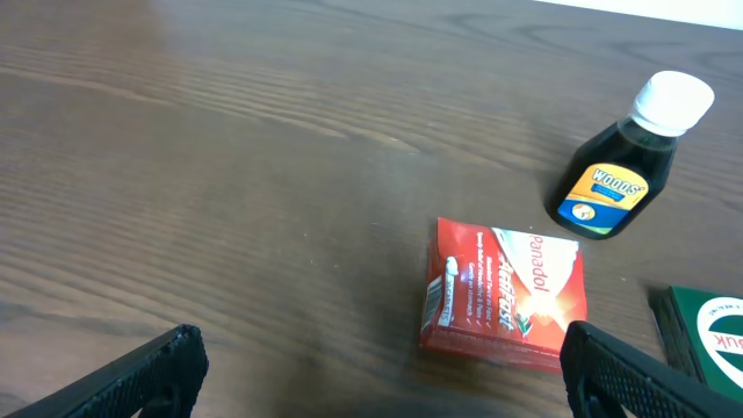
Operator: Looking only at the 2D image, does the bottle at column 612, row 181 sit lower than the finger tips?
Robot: no
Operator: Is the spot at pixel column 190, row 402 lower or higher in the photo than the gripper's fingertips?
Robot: lower
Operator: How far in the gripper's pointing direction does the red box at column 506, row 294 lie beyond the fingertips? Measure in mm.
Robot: 87 millimetres
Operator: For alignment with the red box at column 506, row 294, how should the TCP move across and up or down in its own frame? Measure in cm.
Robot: right by 7.0 centimetres / down by 5.4 centimetres
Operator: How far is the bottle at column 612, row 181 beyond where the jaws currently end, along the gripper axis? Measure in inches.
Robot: 5.4 inches
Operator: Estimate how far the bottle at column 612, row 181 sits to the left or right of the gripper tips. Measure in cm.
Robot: right by 14.2 centimetres
